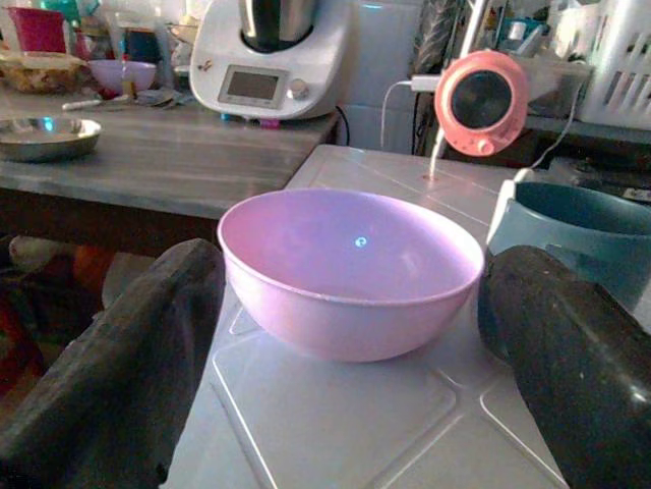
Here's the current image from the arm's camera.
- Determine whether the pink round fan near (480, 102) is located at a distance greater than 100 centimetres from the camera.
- No.
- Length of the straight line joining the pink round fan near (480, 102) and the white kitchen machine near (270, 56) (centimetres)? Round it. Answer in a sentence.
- Going straight from the pink round fan near (480, 102) to the white kitchen machine near (270, 56) covers 40 centimetres.
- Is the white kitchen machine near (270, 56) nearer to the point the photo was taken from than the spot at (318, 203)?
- No.
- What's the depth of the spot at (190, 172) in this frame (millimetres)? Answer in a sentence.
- The spot at (190, 172) appears at a camera distance of 517 millimetres.
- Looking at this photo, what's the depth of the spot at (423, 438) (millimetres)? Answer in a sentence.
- Looking through the camera, the spot at (423, 438) is about 178 millimetres away.
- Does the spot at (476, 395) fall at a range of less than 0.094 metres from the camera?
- No.
